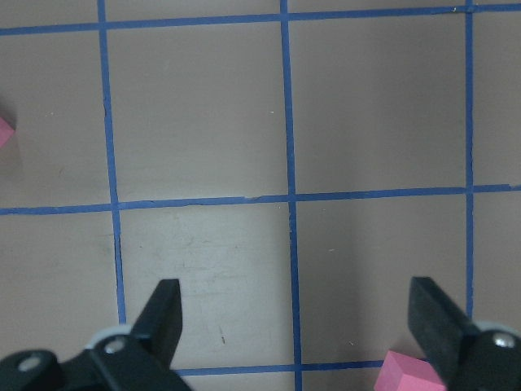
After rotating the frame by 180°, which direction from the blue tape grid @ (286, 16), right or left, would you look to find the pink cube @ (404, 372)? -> left
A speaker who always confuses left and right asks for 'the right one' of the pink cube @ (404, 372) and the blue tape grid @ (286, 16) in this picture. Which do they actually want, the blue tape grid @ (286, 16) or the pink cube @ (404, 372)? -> the blue tape grid
